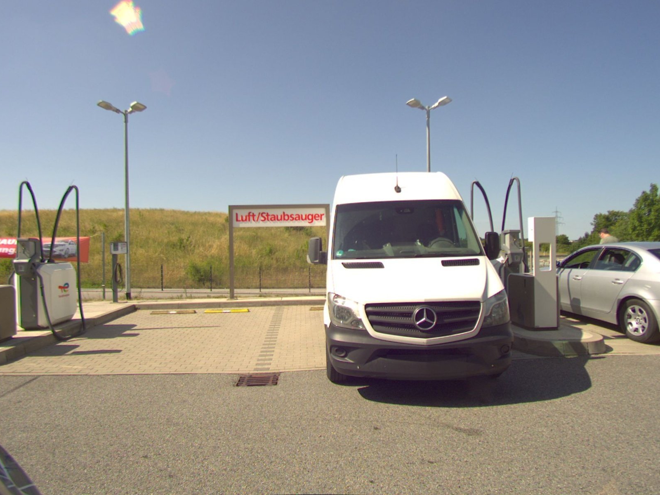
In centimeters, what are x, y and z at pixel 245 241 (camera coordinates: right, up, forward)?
(-817, 62, 3961)

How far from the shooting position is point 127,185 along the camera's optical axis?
10.8 m

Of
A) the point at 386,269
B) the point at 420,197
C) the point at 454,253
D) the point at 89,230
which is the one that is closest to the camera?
the point at 386,269

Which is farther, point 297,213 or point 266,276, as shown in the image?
point 266,276

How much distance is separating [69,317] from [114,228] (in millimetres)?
38051

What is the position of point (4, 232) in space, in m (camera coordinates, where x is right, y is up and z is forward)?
(-29.90, 1.30, 37.01)

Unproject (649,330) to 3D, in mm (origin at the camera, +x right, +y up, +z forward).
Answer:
(4588, -1159, 6045)

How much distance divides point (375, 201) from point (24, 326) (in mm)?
6016

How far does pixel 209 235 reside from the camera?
41933 mm

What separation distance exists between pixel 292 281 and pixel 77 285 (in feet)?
83.0

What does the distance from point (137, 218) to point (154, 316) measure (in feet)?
149

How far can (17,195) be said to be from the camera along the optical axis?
7.09 m

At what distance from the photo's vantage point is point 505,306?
402cm

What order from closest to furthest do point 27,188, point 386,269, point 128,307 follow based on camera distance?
1. point 386,269
2. point 27,188
3. point 128,307

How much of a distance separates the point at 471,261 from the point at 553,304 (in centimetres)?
256

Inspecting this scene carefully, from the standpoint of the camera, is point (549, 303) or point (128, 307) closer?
point (549, 303)

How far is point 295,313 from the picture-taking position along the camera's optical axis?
949 centimetres

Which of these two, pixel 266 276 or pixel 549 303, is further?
pixel 266 276

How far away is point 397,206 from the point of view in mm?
5175

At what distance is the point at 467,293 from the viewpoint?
3876mm

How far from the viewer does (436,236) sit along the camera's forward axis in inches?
237

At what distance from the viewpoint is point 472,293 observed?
389 cm

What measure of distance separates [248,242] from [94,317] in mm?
31287
